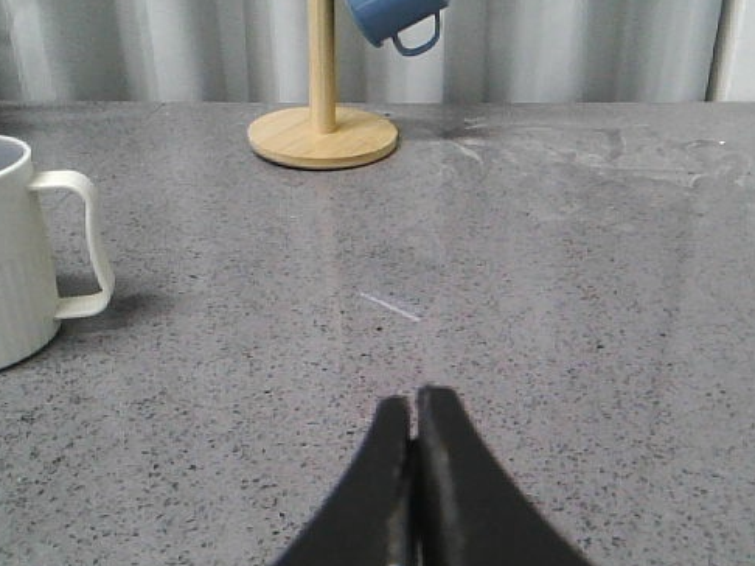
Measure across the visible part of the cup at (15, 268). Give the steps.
Actual size ≈ 10.6 cm
Edge pixels: (15, 139), (15, 363)
Apparent size = 363 - 139 = 224 px
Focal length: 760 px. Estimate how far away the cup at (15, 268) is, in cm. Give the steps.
Distance from the camera = focal length * actual size / apparent size = 760 * 10.6 / 224 = 36.0 cm
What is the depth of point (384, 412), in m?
0.104
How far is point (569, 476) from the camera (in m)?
0.298
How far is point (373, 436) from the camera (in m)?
0.099
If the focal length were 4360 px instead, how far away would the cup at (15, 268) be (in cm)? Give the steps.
Distance from the camera = focal length * actual size / apparent size = 4360 * 10.6 / 224 = 206.3 cm
